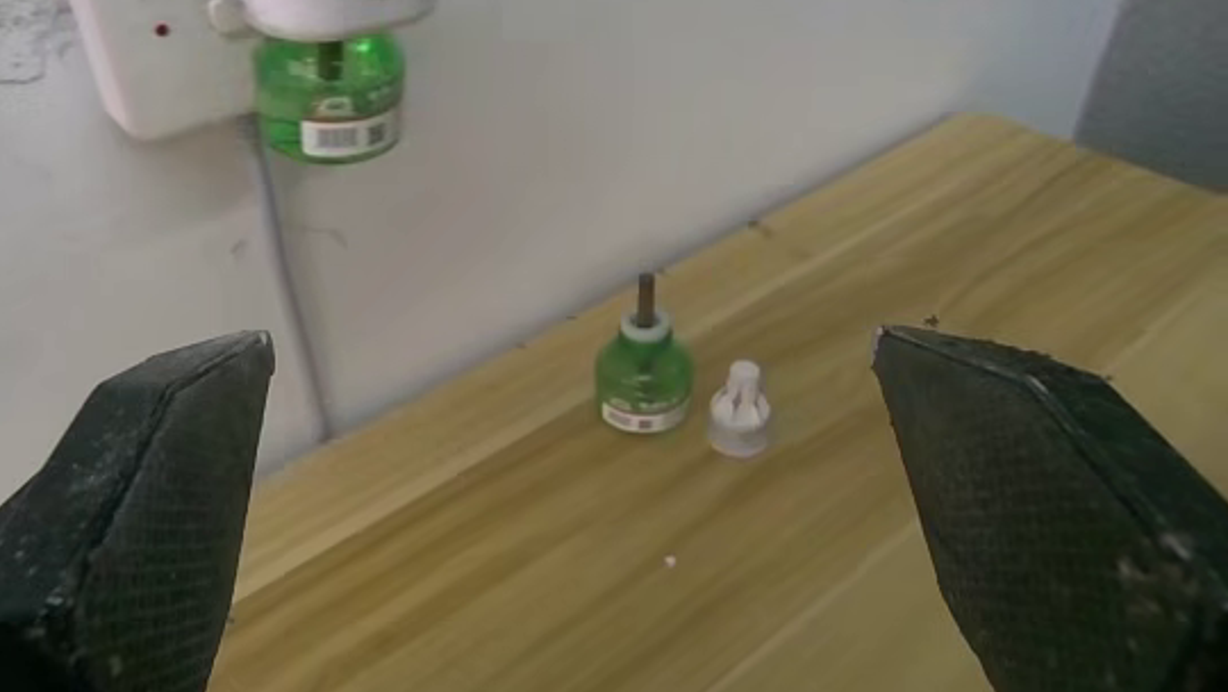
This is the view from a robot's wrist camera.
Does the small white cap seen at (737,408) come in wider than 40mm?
Nope
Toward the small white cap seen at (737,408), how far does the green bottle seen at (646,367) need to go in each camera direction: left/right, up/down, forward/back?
37mm right; 17mm down; 17mm back
